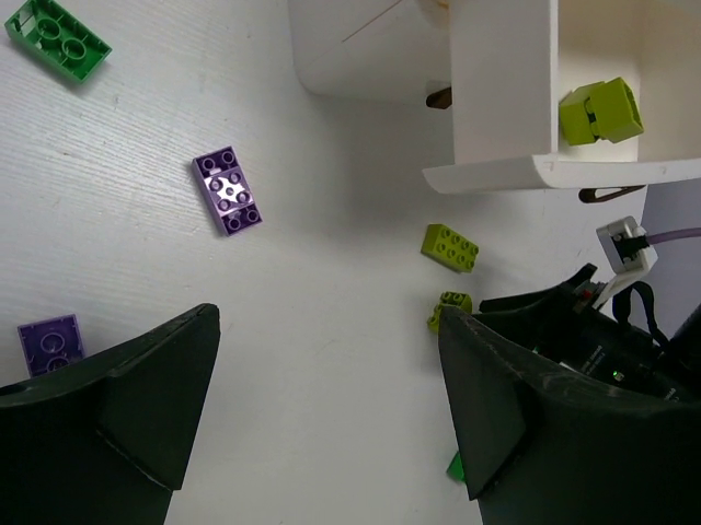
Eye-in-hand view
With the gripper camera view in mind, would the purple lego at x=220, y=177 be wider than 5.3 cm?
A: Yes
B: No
B
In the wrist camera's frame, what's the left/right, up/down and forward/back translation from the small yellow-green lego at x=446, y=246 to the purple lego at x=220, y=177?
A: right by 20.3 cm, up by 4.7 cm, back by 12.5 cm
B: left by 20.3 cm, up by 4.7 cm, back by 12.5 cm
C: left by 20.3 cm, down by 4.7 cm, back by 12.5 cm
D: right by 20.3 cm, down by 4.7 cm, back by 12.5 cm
B
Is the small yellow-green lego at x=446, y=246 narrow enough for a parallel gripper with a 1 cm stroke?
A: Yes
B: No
B
